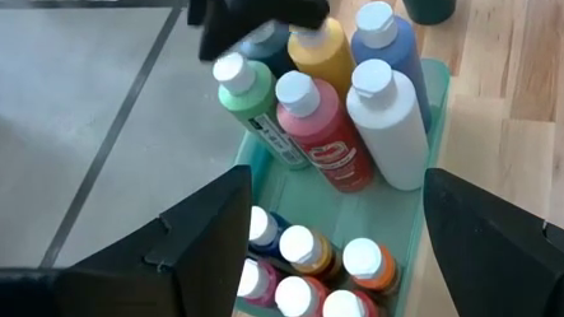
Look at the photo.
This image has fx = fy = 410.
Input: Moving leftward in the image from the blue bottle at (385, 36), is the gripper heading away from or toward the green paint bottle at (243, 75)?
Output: Toward.
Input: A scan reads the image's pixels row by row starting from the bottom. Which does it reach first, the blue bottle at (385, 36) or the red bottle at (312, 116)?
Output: The red bottle.
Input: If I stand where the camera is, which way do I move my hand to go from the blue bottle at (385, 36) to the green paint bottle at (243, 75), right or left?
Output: Left.
